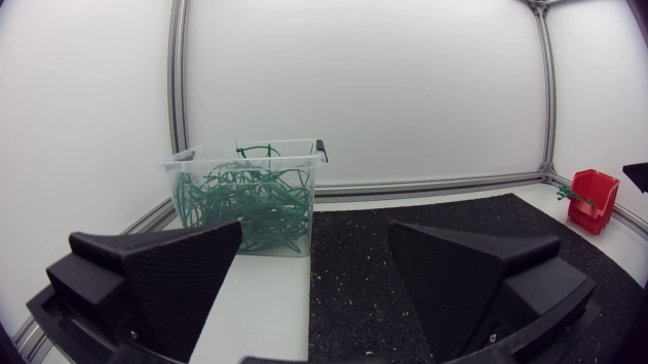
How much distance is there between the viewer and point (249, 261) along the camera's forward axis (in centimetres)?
36.1

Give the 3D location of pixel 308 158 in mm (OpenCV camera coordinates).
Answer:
(-20, -31, 306)

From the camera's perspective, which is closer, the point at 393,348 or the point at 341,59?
the point at 393,348

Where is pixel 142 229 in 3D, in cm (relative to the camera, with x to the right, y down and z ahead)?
(-37.0, 10.6, 36.5)

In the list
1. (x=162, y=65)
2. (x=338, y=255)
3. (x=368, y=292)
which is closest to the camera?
(x=368, y=292)

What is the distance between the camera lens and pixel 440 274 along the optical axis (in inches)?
2.73

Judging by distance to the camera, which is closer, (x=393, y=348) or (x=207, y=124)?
(x=393, y=348)

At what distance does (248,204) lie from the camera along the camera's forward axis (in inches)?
13.38

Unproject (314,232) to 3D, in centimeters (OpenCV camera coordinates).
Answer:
(-1.7, 9.6, 43.6)

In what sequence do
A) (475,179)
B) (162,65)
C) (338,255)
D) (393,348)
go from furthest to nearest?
(475,179)
(162,65)
(338,255)
(393,348)

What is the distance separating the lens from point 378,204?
23.18 inches

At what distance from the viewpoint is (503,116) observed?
604 millimetres

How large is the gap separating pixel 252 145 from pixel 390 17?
505mm

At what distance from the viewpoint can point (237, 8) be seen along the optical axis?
0.482 metres

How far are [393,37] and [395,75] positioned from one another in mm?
111

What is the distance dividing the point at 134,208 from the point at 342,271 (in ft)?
1.465

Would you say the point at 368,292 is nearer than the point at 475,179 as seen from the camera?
Yes

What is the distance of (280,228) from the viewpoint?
0.357 m

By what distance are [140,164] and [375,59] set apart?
2.103ft

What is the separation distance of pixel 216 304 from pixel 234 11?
685 millimetres

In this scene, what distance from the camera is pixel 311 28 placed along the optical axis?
515mm

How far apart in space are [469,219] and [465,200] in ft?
0.386

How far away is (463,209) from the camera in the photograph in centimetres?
48.8
